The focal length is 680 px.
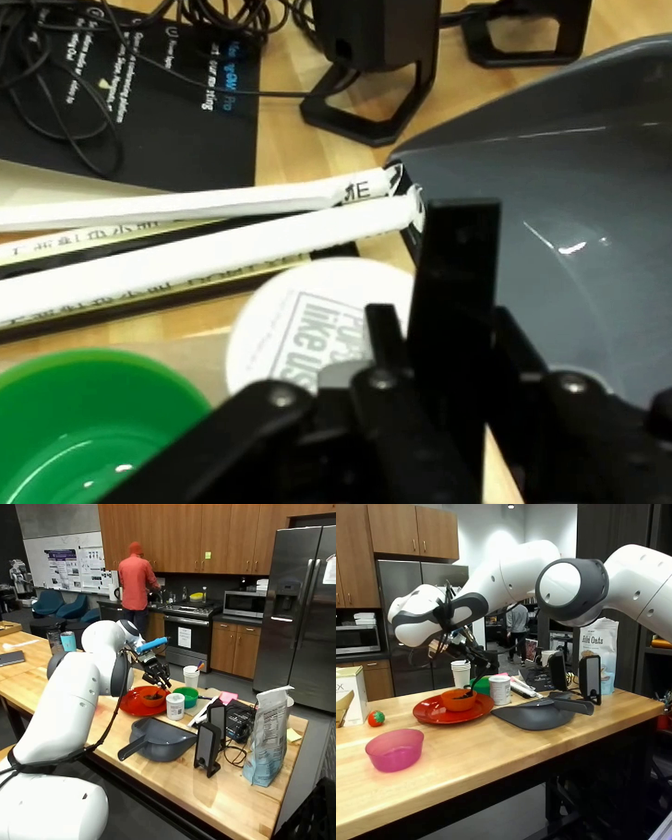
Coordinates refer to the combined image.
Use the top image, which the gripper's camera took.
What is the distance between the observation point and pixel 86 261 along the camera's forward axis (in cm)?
31.1

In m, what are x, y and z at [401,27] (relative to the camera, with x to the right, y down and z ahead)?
(0.034, -0.117, 0.358)

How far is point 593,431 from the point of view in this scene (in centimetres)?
10.4

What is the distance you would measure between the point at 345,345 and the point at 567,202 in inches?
7.44

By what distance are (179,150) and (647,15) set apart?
0.33 m

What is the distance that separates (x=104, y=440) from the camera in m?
0.28

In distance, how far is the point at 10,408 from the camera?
10.01 inches

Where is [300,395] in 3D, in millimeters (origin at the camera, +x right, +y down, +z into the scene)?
(-6, 25, 118)

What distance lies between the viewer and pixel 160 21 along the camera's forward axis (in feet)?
1.44

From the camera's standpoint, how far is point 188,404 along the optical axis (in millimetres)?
253

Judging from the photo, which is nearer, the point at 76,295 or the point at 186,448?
the point at 186,448

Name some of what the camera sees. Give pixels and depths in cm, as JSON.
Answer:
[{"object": "green bowl", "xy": [34, 490], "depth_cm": 26.4}, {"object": "black utensil", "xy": [457, 269], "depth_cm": 15.2}]

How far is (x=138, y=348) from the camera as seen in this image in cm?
31.8

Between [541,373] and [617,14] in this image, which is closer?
[541,373]

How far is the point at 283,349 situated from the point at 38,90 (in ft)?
0.79

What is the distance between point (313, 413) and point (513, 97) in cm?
28.7

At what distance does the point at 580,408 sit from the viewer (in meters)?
0.12

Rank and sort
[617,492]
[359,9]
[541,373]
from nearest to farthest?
[617,492]
[541,373]
[359,9]
